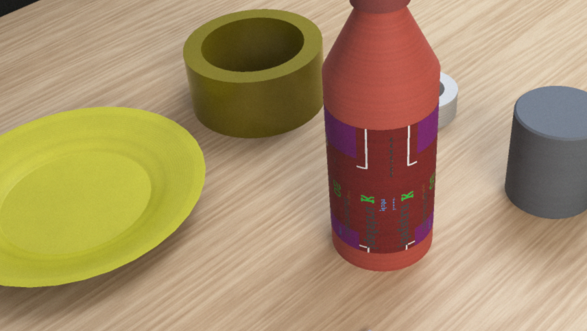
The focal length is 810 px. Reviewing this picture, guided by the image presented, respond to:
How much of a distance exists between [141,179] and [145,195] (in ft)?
0.056

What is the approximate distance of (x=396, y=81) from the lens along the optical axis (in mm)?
393

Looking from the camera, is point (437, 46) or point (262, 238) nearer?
point (262, 238)

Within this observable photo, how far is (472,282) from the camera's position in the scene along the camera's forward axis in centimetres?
46.0

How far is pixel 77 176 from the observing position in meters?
0.555

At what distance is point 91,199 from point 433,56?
0.253 meters

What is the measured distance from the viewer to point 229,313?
45.5 centimetres

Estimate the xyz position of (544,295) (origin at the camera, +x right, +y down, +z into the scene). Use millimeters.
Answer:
(140, 72, 448)

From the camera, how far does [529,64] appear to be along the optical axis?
626 mm

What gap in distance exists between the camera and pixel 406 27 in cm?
39.1

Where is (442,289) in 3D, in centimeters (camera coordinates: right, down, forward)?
(8.5, 7.0, 45.7)

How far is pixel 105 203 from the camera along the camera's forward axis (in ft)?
1.741

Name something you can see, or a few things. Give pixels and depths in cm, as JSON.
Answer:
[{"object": "cylinder", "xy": [553, 152], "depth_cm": 46.1}, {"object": "bottle", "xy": [381, 134], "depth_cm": 40.7}, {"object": "plate", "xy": [84, 193], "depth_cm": 54.0}]

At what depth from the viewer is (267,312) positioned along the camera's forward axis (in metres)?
0.454

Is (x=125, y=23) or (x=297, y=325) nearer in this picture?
(x=297, y=325)

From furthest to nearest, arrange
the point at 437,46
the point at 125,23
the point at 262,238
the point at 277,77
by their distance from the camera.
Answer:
the point at 125,23 → the point at 437,46 → the point at 277,77 → the point at 262,238

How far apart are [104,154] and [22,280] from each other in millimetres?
132

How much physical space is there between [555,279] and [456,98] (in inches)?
6.44
